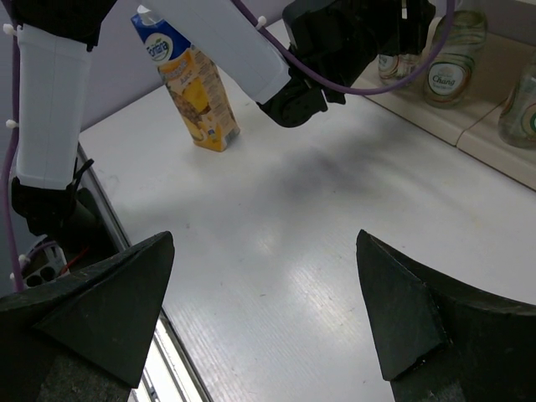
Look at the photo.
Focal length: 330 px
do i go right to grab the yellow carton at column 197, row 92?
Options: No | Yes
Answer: No
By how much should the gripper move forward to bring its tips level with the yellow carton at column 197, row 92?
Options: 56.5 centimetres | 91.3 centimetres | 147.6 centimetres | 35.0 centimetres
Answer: 35.0 centimetres
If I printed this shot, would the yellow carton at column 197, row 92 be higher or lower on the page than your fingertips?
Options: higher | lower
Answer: higher
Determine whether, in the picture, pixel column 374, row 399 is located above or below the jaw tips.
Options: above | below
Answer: below
